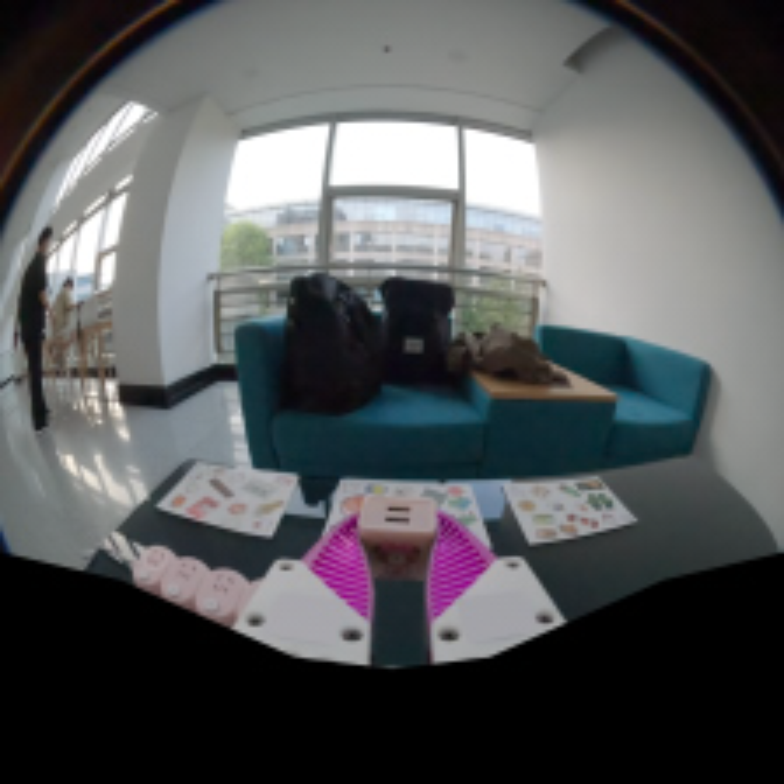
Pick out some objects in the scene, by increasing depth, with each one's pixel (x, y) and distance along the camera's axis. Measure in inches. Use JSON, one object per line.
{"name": "white sticker sheet", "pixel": [565, 509], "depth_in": 15.5}
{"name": "white sticker sheet", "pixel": [253, 502], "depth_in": 15.8}
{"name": "white sticker sheet", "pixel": [453, 498], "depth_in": 17.3}
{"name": "black backpack", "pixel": [334, 355], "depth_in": 31.5}
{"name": "teal sofa", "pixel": [407, 432], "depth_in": 31.7}
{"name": "brown jacket", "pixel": [495, 351], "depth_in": 35.0}
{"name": "black backpack", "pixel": [414, 327], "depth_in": 46.2}

